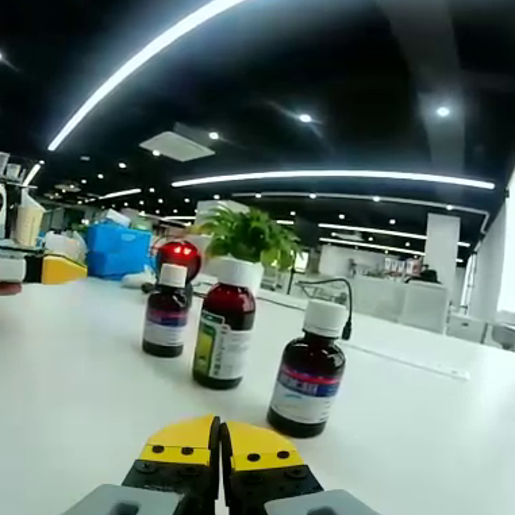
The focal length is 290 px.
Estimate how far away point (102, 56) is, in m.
2.147
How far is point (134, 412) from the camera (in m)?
0.185
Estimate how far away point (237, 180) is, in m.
4.909
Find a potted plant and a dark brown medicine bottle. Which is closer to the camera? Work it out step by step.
Potted plant: at (249, 235), depth ≈ 96.0 cm
Dark brown medicine bottle: at (312, 364), depth ≈ 18.1 cm
Comparison: 18.1 < 96.0
Answer: dark brown medicine bottle
